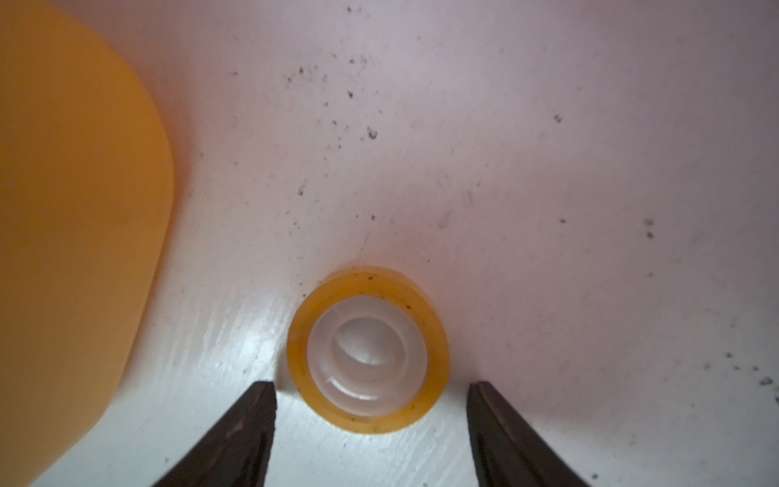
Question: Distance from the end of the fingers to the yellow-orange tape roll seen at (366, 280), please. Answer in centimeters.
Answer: 4.1 centimeters

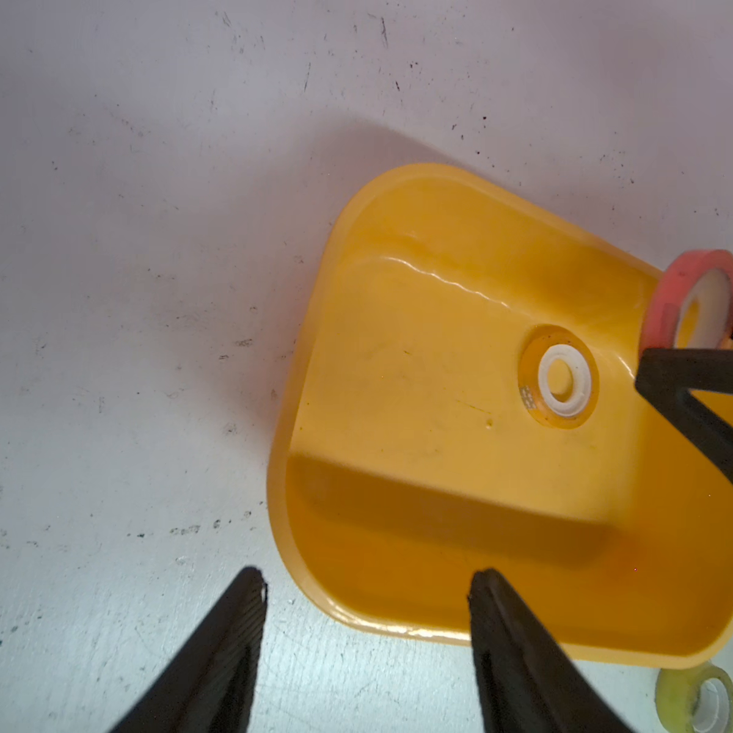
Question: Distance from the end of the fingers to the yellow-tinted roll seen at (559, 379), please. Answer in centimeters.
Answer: 19.9 centimeters

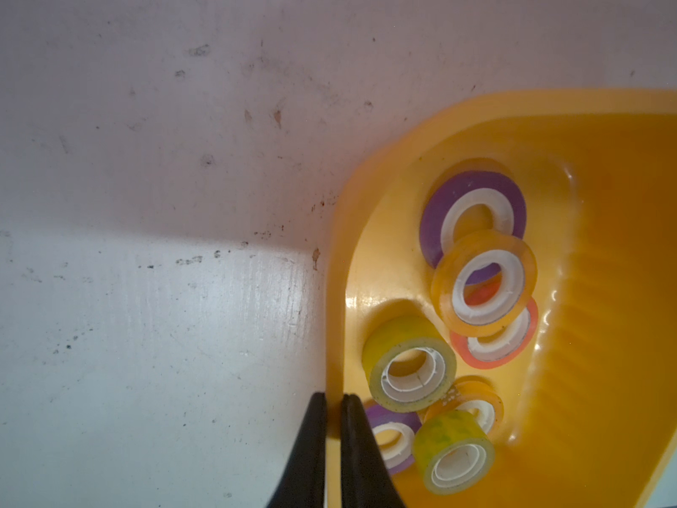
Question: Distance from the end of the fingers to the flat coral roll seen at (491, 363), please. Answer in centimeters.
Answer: 13.1 centimeters

